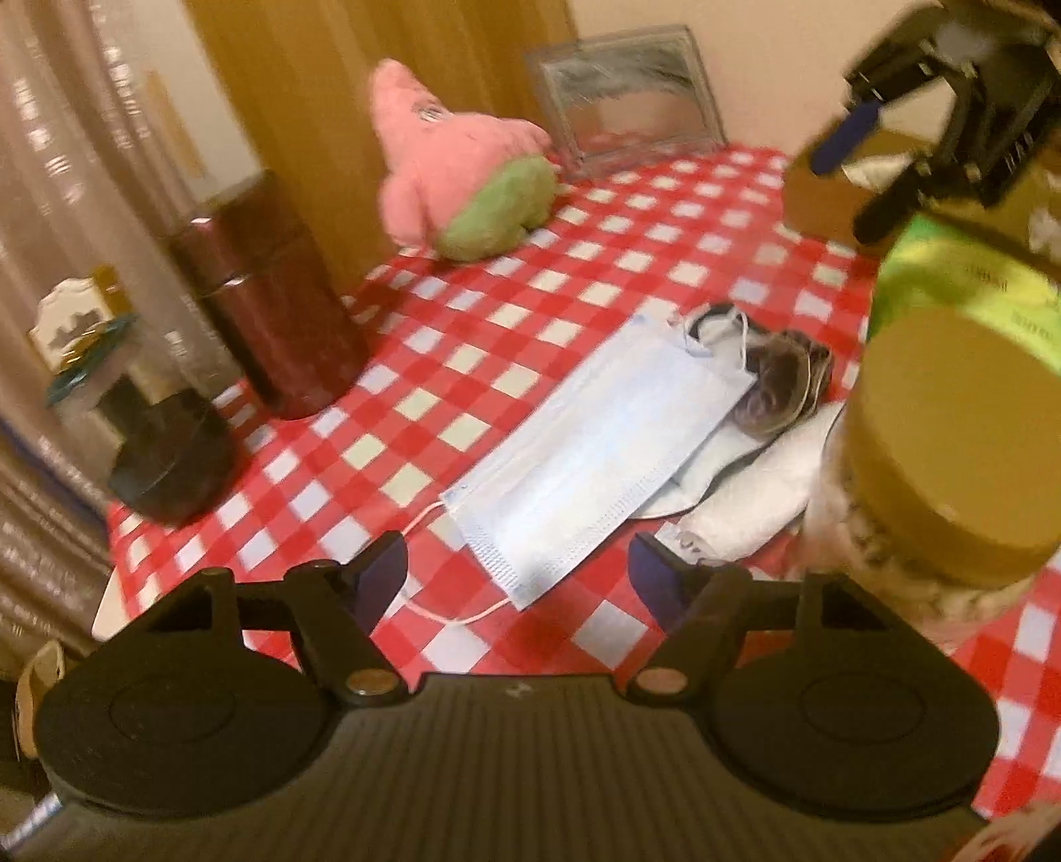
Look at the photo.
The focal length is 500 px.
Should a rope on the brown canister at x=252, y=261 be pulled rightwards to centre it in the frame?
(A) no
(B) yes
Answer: (B)
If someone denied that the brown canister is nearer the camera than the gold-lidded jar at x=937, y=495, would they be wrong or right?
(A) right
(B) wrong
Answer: (A)
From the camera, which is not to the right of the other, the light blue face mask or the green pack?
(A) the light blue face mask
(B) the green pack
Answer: (A)
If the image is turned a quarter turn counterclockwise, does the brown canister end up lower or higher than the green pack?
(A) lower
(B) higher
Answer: (A)
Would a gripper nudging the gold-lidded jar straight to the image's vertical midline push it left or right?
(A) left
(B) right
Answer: (A)
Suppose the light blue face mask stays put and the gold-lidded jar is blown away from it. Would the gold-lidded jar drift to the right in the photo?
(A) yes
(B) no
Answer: (A)
